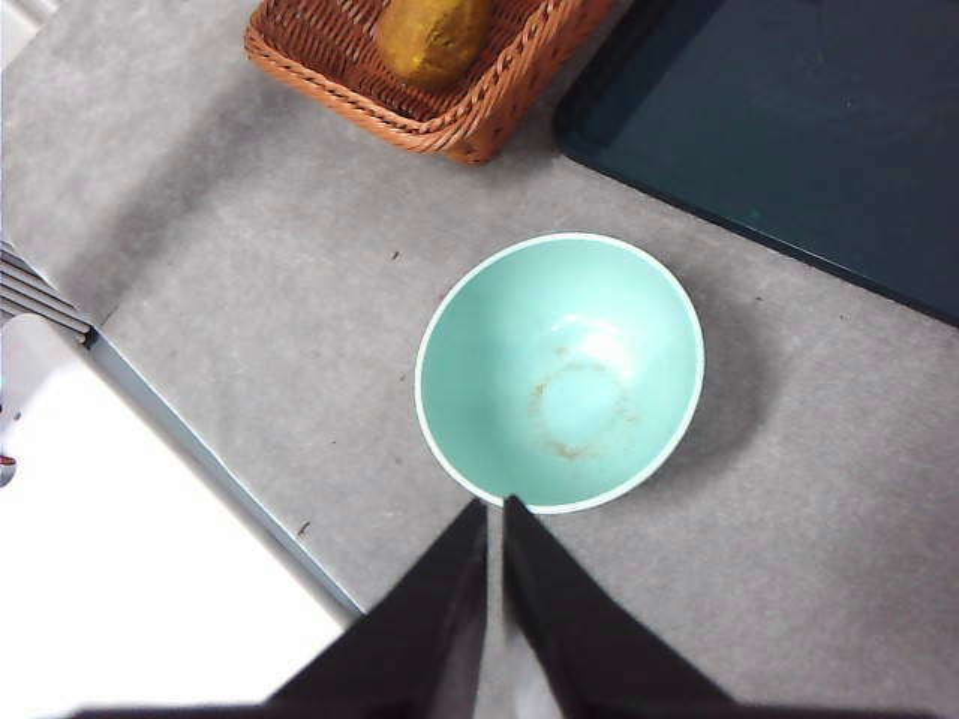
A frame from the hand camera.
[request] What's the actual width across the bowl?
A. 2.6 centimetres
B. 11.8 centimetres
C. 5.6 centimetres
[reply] B
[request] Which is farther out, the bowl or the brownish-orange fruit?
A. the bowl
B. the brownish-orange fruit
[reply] B
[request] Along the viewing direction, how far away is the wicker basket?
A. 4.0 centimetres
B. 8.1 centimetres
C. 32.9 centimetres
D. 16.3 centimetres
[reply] C
